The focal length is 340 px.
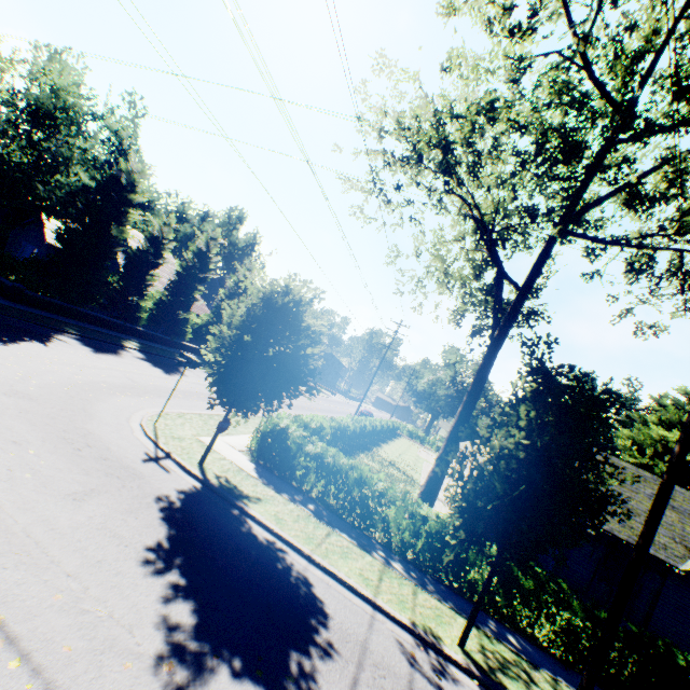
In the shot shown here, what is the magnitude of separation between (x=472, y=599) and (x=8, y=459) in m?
12.5

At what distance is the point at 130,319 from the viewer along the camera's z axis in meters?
25.1

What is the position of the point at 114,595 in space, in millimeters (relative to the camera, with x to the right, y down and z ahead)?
(-3310, 3604, 4961)

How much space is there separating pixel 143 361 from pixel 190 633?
17.7m

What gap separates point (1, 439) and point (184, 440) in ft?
15.9

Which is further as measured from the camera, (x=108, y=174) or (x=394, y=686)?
(x=108, y=174)

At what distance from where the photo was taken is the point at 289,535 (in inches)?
347

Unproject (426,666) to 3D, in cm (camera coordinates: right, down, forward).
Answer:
(160, 631, 677)

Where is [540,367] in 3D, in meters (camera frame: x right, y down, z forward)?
(4.92, 0.56, 8.68)

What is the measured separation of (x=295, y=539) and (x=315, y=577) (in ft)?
3.75

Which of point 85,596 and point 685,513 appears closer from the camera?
point 85,596

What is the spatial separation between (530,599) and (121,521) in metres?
10.8

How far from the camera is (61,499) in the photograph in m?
6.28

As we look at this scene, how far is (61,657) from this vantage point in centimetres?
392

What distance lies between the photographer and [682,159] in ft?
33.2

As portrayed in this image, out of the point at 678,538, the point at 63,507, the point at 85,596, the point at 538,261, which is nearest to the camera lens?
the point at 85,596

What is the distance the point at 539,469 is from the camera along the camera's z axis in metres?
7.22

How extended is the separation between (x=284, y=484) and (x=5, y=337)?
11.5m

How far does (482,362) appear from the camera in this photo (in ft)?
47.1

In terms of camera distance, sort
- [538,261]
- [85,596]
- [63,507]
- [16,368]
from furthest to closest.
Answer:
[538,261] → [16,368] → [63,507] → [85,596]

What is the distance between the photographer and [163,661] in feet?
14.5

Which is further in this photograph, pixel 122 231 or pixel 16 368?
pixel 122 231

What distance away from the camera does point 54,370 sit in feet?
39.1
